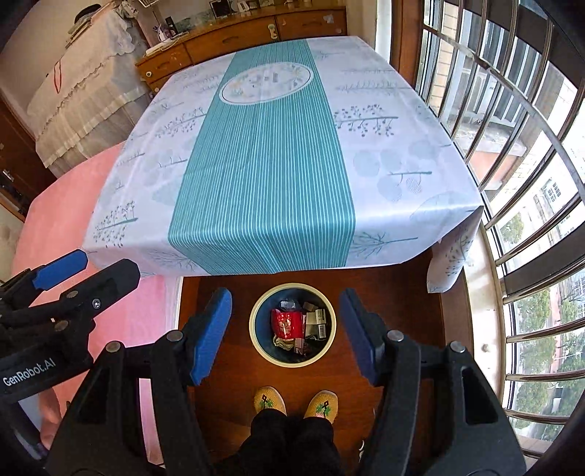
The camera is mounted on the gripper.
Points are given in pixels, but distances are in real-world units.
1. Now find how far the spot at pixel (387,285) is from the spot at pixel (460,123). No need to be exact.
0.67 m
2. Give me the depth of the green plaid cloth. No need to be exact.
can't see any green plaid cloth
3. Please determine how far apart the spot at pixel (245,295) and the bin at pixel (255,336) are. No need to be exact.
0.30 m
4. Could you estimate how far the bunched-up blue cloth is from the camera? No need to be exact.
no bunched-up blue cloth visible
